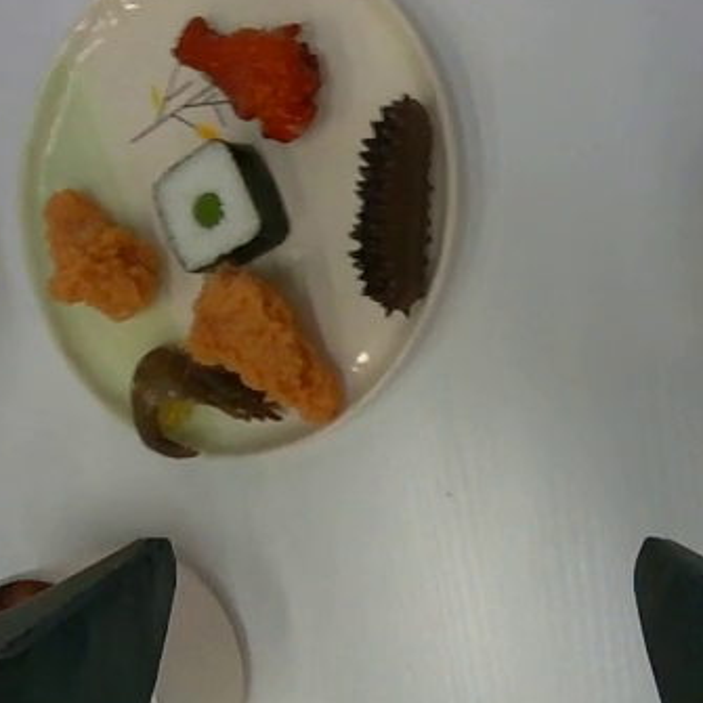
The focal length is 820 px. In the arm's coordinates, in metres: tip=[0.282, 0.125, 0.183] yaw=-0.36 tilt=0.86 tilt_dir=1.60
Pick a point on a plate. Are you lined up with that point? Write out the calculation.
Plate: at (105, 135)
Spot straight below the gripper: (595, 461)
Error right in the picture ≈ -0.210 m
Error up in the picture ≈ 0.139 m
Picture right, in the arm's axes = (cos(yaw), sin(yaw)) = (cos(-0.36), sin(-0.36)) = (0.936, -0.352)
Picture up, in the arm's axes = (-sin(yaw), cos(yaw)) = (0.352, 0.936)
Move = error right · picture right + error up · picture up = -0.210 · (0.936, -0.352) + 0.139 · (0.352, 0.936) = (-0.148, 0.204) m
Goal = tip + move = (0.282, 0.125) + (-0.148, 0.204) = (0.134, 0.329) m
Length of the move = √((-0.148)² + 0.204²) = 0.252 m
Lined up (within 0.02 m)? 0.252 ≥ 0.02, so no
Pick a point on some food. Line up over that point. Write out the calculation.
Food: at (269, 78)
Spot straight below the gripper: (595, 461)
Error right in the picture ≈ -0.110 m
Error up in the picture ≈ 0.140 m
Picture right, in the arm's axes = (cos(yaw), sin(yaw)) = (cos(-0.36), sin(-0.36)) = (0.936, -0.352)
Picture up, in the arm's axes = (-sin(yaw), cos(yaw)) = (0.352, 0.936)
Move = error right · picture right + error up · picture up = -0.110 · (0.936, -0.352) + 0.140 · (0.352, 0.936) = (-0.054, 0.170) m
Goal = tip + move = (0.282, 0.125) + (-0.054, 0.170) = (0.228, 0.295) m
Length of the move = √((-0.054)² + 0.170²) = 0.178 m
Lined up to begin with (within 0.02 m)? 0.178 ≥ 0.02, so no
